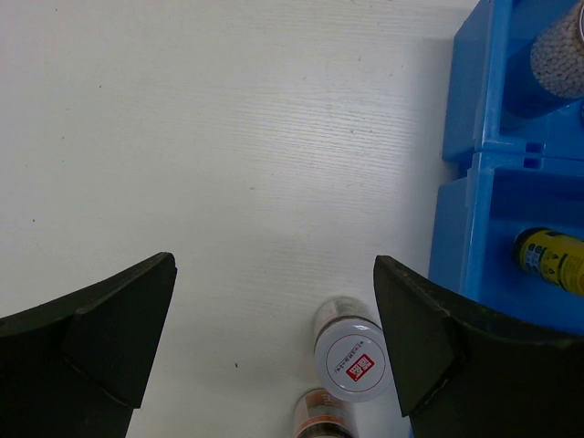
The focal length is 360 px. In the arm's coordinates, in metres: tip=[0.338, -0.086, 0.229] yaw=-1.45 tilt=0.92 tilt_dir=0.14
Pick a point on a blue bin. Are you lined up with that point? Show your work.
Blue bin: at (499, 27)
Going straight down, the gripper lands at: (288, 246)
Gap right in the image: about 0.150 m
Gap up in the image: about 0.153 m
Image right, in the arm's axes = (cos(yaw), sin(yaw)) = (cos(-1.45), sin(-1.45)) = (0.121, -0.993)
Image up, in the arm's axes = (-sin(yaw), cos(yaw)) = (0.993, 0.121)
Move = gap right * image right + gap up * image up = 0.150 * (0.121, -0.993) + 0.153 * (0.993, 0.121) = (0.170, -0.130) m
New position = tip + move = (0.338, -0.086) + (0.170, -0.130) = (0.508, -0.216) m
Distance to move = sqrt(0.170^2 + (-0.130)^2) = 0.214 m
Lined up (within 0.02 m)? 0.214 >= 0.02, so no
